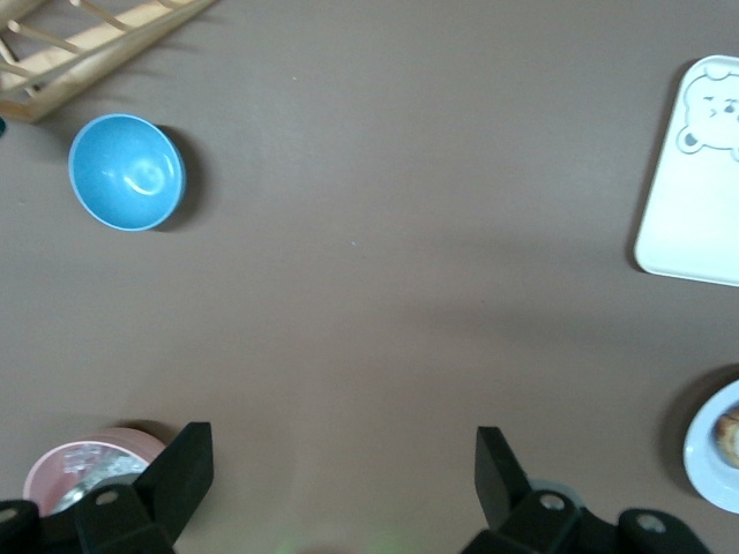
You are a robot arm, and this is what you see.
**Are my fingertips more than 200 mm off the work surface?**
Yep.

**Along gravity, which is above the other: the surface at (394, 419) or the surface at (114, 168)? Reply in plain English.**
The surface at (114, 168) is higher.

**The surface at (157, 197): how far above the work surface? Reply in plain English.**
Its height is 16 mm.

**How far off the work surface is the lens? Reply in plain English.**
It's 590 mm up.

